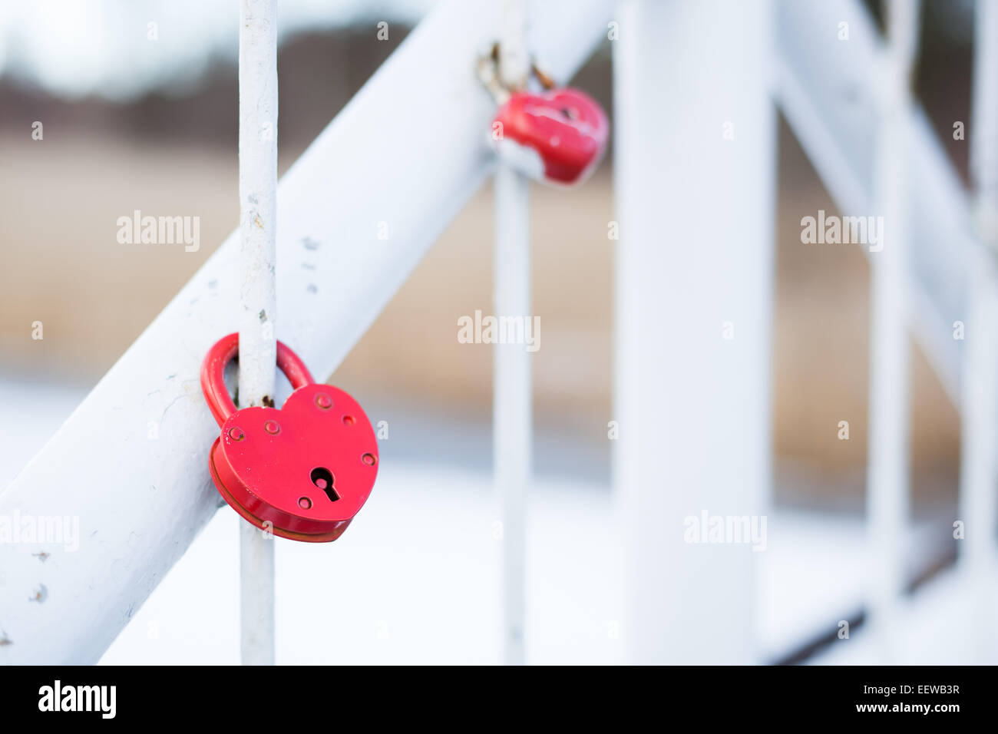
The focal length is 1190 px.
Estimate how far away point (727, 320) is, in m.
0.45
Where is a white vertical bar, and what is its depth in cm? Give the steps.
Pixel: (512, 401)
Edge pixels: (504, 166), (516, 661)
Span in pixels = sqrt((516 - 504)**2 + (661 - 166)**2) = 495 px
True span ~ 16.3 cm
Depth = focal length * true span / span in pixels = 1190 * 16.3 / 495 = 39.2 cm
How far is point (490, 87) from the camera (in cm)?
37.3
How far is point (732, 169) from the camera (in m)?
0.44
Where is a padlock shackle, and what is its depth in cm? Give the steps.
Pixel: (226, 356)
Edge pixels: (200, 382), (302, 362)
Span in pixels = sqrt((302 - 200)**2 + (382 - 362)**2) = 104 px
True span ~ 2.8 cm
Depth = focal length * true span / span in pixels = 1190 * 2.8 / 104 = 32.0 cm
